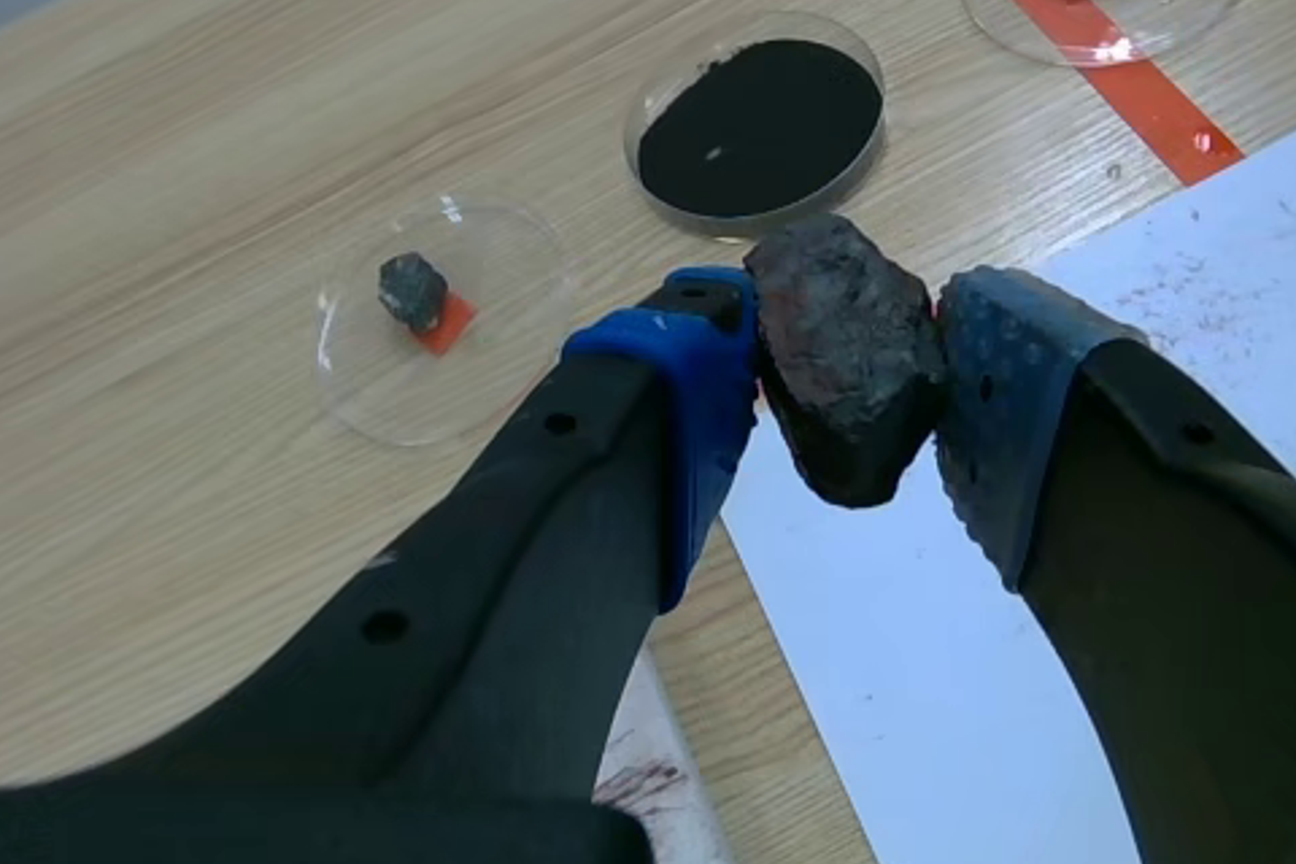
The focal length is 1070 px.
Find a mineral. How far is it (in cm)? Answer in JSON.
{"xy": [838, 341], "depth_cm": 11.4}
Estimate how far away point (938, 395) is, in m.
0.12
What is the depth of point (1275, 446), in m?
0.26
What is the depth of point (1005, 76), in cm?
33.8
